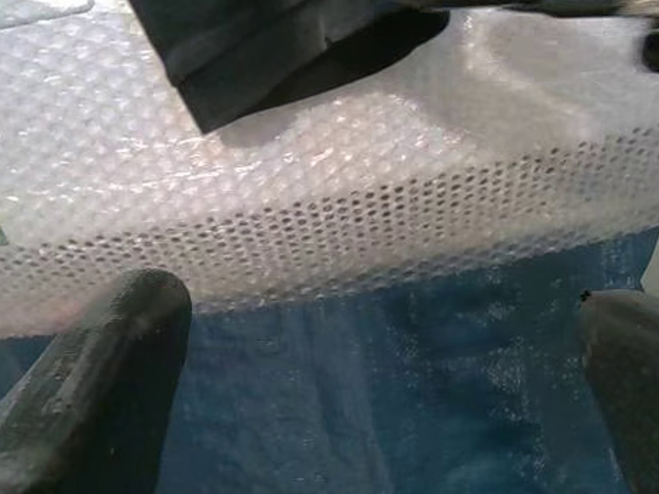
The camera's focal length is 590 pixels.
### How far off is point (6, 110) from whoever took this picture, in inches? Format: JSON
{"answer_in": 10.1}

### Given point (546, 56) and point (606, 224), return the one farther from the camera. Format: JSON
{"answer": "point (606, 224)"}

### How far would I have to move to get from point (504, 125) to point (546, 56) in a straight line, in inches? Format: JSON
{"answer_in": 1.4}

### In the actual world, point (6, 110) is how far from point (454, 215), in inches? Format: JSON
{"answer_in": 8.5}

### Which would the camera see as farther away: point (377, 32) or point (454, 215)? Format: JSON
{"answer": "point (454, 215)"}

